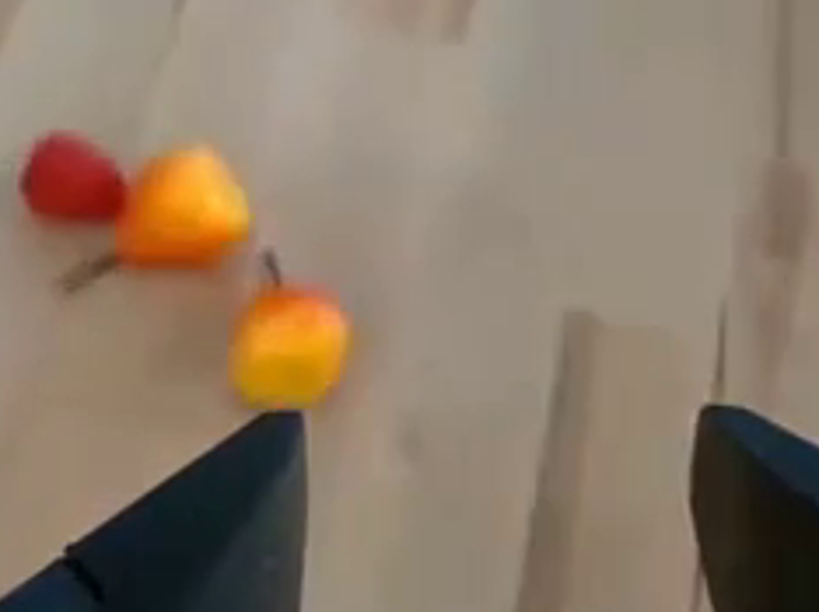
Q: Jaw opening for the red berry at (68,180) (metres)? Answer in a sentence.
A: The width of the red berry at (68,180) is 0.028 meters.
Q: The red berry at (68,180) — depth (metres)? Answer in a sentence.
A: The range from the camera to the red berry at (68,180) is 0.299 meters.
